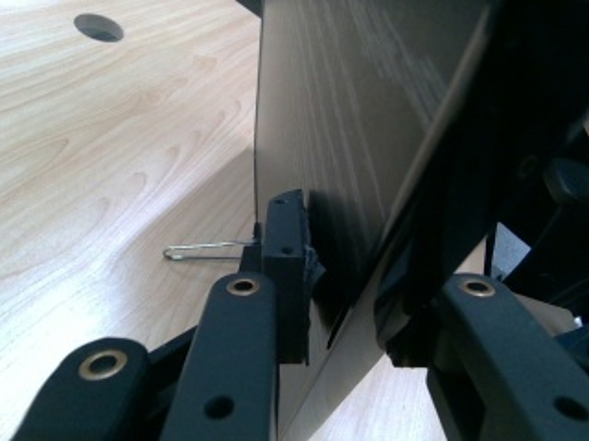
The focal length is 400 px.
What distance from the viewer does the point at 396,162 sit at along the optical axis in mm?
61

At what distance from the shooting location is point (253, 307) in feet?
0.234

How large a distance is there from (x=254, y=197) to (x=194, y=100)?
14.0 centimetres

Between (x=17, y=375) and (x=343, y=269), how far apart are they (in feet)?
0.742

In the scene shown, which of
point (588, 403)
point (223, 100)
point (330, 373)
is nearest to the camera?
point (588, 403)

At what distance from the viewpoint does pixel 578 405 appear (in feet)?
0.168

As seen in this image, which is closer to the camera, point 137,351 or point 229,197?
point 137,351

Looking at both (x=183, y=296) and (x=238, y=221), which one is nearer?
(x=183, y=296)

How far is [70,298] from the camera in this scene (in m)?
0.255

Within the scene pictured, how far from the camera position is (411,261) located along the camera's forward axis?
65 millimetres

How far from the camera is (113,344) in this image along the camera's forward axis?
2.53 inches

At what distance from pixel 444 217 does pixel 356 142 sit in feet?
0.089

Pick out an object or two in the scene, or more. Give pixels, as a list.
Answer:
- thin wire stand (205,250)

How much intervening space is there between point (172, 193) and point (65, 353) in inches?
5.88

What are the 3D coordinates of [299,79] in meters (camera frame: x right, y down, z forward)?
(0.002, -0.059, 0.168)

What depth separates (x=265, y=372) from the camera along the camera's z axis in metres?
0.057

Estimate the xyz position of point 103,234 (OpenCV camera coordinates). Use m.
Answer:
(-0.140, 0.010, 0.291)

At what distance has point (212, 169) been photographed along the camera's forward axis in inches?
14.84
